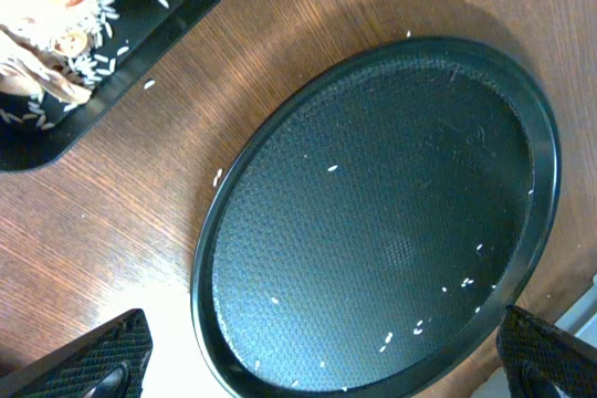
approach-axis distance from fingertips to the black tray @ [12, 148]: 90 millimeters
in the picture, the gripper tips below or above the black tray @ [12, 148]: Below
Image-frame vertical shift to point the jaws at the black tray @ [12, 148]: Up
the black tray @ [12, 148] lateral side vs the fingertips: Left
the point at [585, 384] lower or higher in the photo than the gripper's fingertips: Lower
